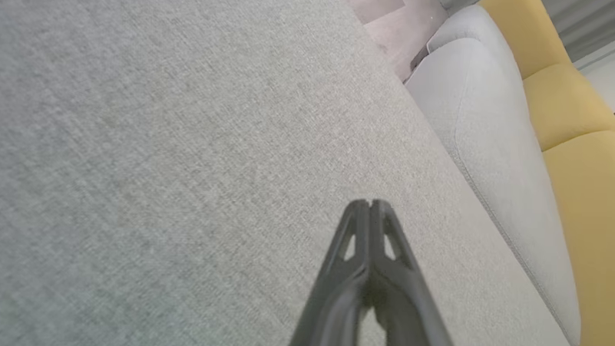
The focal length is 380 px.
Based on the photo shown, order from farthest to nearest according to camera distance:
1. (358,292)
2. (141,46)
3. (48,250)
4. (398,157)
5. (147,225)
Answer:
(398,157), (141,46), (147,225), (48,250), (358,292)

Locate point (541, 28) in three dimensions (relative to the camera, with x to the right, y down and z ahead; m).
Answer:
(1.539, -0.964, 2.279)

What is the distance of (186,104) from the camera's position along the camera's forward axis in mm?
166

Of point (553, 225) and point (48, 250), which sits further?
point (553, 225)

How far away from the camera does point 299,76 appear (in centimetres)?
23.1

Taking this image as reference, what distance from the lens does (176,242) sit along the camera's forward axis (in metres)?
0.14

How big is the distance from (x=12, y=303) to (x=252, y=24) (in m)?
0.17

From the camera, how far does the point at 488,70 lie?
3.520 feet

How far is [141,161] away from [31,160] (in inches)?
1.23

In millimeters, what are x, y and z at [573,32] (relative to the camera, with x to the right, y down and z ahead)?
(2249, -1210, 2884)

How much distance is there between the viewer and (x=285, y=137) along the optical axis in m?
0.20

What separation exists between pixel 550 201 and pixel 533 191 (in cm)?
18.1

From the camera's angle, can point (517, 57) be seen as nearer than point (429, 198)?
No

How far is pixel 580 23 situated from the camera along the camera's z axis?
283.3cm

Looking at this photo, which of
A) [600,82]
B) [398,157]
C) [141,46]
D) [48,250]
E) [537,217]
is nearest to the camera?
[48,250]

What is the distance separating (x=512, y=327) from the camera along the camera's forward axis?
0.960 feet

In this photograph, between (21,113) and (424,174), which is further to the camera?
(424,174)

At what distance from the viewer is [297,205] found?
0.18 meters

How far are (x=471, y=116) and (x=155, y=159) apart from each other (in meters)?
0.68

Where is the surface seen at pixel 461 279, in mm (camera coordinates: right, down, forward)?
(113, 79, 262)

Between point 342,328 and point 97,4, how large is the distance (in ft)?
0.52

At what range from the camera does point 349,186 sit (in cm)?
21.7

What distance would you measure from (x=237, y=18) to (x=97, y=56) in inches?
3.43
